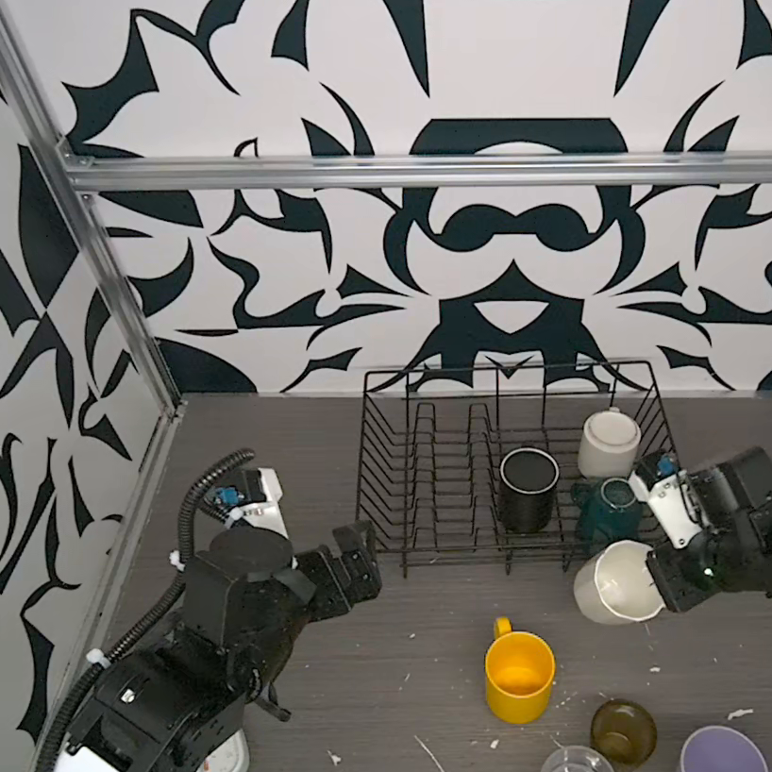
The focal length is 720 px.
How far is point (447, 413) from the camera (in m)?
1.126
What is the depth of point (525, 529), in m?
1.032
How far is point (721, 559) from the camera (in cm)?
62.3
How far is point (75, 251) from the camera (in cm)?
102.1
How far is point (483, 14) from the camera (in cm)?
82.7
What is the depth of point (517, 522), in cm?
102.1
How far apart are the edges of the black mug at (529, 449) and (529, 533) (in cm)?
12.1
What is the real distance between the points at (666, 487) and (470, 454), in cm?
44.0
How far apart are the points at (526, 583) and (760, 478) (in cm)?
48.6
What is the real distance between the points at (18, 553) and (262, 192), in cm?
56.9
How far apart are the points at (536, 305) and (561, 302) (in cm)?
4.1
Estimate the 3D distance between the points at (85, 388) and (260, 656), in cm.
71.4
